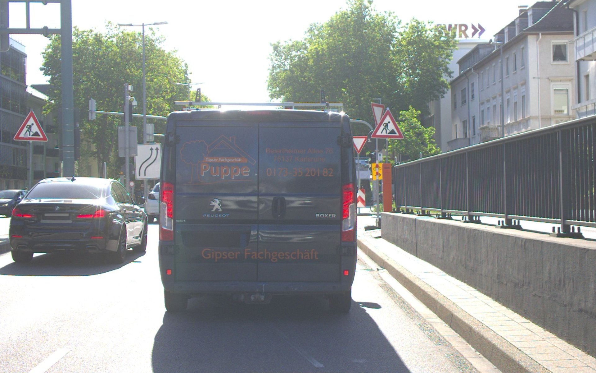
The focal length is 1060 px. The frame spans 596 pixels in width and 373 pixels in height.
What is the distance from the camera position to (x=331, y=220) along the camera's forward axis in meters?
10.5

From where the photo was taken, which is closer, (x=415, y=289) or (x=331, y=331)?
(x=331, y=331)

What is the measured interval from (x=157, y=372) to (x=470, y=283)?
5.92 m

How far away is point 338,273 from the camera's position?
34.4ft

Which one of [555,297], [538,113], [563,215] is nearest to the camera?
[555,297]

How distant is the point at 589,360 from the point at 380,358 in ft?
5.92

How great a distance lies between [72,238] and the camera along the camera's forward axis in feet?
54.5

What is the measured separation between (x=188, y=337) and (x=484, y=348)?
2770mm

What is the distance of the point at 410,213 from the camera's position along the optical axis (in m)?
21.5

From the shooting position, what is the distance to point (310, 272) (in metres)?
10.5

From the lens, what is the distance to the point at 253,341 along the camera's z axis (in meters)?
9.74

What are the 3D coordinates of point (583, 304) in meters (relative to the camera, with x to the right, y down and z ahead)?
(2.16, 0.91, 8.00)

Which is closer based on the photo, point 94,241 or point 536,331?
point 536,331

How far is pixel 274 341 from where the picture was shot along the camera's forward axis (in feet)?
31.6

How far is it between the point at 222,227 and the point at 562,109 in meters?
63.8

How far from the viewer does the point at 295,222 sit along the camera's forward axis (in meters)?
10.5

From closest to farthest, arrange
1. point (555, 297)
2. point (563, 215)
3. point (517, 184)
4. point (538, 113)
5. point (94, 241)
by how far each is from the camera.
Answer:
point (555, 297) → point (563, 215) → point (517, 184) → point (94, 241) → point (538, 113)

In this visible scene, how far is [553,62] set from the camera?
234 ft

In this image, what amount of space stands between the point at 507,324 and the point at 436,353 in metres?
0.94

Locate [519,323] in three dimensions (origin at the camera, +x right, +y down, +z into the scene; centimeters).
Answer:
(205, 128, 976)

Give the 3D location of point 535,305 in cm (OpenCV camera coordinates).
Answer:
(216, 110, 961)

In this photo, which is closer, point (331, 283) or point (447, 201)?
point (331, 283)

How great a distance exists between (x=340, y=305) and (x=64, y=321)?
9.35 ft
